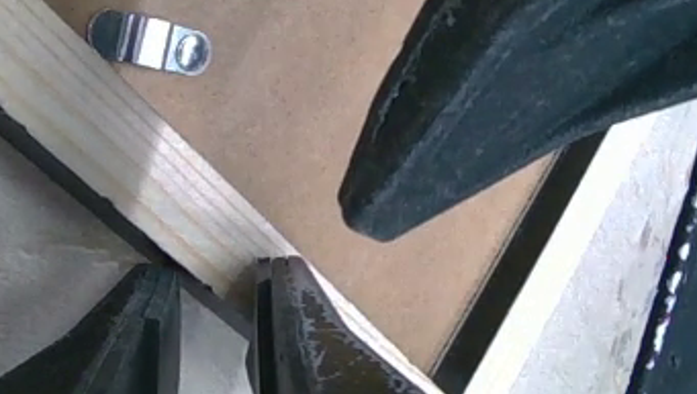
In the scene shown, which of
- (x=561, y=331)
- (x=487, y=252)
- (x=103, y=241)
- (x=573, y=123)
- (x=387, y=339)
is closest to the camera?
(x=573, y=123)

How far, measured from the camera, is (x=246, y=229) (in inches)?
5.71

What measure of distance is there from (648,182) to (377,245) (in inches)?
5.12

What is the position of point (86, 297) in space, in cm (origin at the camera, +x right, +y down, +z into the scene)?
(-4.5, 1.7, 14.8)

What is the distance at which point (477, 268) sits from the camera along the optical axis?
208mm

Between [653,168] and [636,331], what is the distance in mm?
54

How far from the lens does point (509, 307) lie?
8.10 inches

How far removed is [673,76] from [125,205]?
76 millimetres

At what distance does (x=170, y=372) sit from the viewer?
0.425 feet

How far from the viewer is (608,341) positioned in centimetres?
28.1

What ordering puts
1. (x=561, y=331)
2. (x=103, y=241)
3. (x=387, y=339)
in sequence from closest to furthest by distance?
(x=103, y=241) < (x=387, y=339) < (x=561, y=331)

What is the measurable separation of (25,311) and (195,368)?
38mm

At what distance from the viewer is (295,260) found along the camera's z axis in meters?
0.14

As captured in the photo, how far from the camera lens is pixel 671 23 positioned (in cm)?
9.5

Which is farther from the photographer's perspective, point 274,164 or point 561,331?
point 561,331

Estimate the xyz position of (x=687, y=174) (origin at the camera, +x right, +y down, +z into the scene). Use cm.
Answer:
(10.9, -0.8, 29.6)

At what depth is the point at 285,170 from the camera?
161 mm

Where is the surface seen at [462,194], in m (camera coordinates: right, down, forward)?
(0.013, 0.000, 0.107)

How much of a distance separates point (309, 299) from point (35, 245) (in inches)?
1.90

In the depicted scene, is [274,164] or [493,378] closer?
[274,164]

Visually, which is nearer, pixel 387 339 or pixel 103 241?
pixel 103 241

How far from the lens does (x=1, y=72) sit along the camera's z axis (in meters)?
0.11

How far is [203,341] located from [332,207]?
0.116 ft
